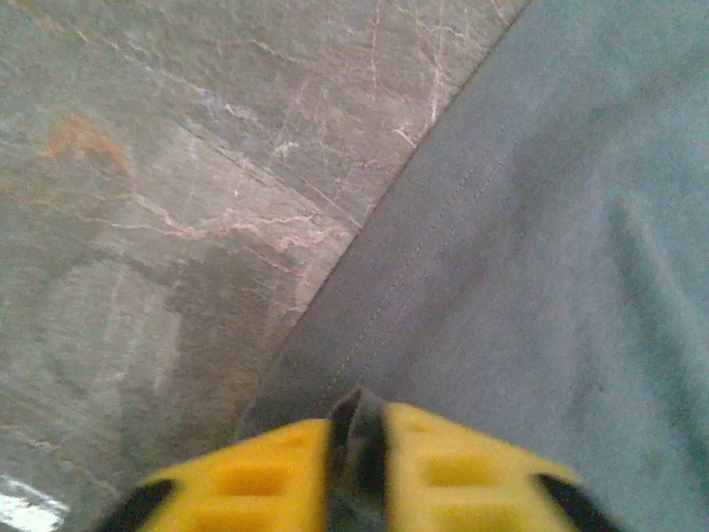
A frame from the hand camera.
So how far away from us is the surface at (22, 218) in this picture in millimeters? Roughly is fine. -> 96 mm
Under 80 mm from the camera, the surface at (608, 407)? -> no
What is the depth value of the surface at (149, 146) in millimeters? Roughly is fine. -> 103 mm
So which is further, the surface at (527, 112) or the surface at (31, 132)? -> the surface at (527, 112)
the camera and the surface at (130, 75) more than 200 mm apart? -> no
